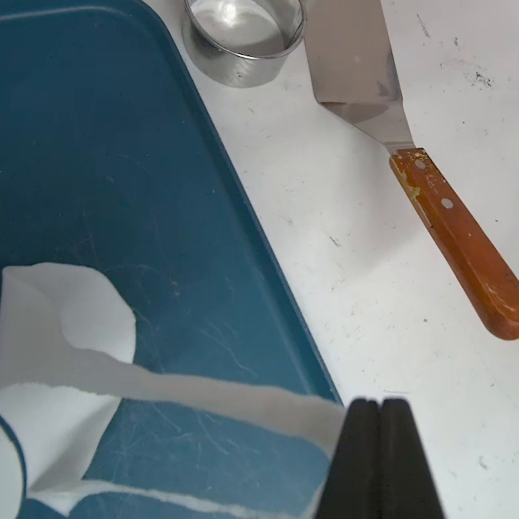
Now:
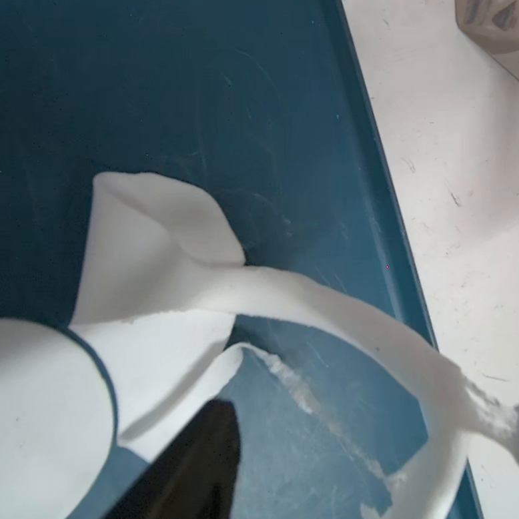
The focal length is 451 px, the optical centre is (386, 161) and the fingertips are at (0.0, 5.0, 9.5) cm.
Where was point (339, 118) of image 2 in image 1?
[214, 192]
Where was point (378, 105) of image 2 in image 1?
[249, 176]
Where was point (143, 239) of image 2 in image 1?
[39, 318]
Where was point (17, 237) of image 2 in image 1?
out of view
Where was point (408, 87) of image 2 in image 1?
[277, 158]
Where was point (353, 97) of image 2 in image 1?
[224, 173]
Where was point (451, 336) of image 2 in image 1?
[346, 360]
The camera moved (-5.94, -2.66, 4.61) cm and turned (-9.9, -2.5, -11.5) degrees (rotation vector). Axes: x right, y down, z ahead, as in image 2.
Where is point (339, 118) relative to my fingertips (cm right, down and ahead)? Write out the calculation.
In image 1: (214, 192)
Lens distortion: small
Without the rotation = (214, 192) rotated by (9.9, 2.5, 11.5) degrees = (240, 82)
Shift in x = 240 - 339 = -99 px
Pixels from centre = 240 - 386 = -146 px
Depth = (focal length · move right - pixels from centre · move ahead) / shift = (451 · (-5.94) - (-146) · 4.61) / (-99) = (-2678.94 - (-673.06)) / (-99) = -2005.88 / (-99) = 20.3 cm
Right of the camera = (x - centre x) · depth / focal length = (339 - 386) · 20.3 / 451 = -2.1 cm
Down from the camera = (y - centre y) · depth / focal length = (118 - 161) · 20.3 / 451 = -1.9 cm
Offset = (right, down, depth) - fingertips = (-2.1, -1.9, 20.3) - (0.0, 5.0, 9.5) = (-2.1, -6.9, 10.8) cm
If I closed now, would that point be between the fingertips? no
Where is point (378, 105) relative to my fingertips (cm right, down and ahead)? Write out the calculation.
In image 1: (249, 176)
Lens distortion: small
Without the rotation = (249, 176) rotated by (9.9, 2.5, 11.5) degrees = (276, 73)
Shift in x = 276 - 378 = -102 px
Pixels from centre = 276 - 386 = -110 px
Depth = (focal length · move right - pixels from centre · move ahead) / shift = (451 · (-5.94) - (-110) · 4.61) / (-102) = (-2678.94 - (-507.1)) / (-102) = -2171.84 / (-102) = 21.3 cm
Right of the camera = (x - centre x) · depth / focal length = (378 - 386) · 21.3 / 451 = -0.4 cm
Down from the camera = (y - centre y) · depth / focal length = (105 - 161) · 21.3 / 451 = -2.6 cm
Offset = (right, down, depth) - fingertips = (-0.4, -2.6, 21.3) - (0.0, 5.0, 9.5) = (-0.4, -7.6, 11.8) cm
If I closed now, would that point be between the fingertips? no
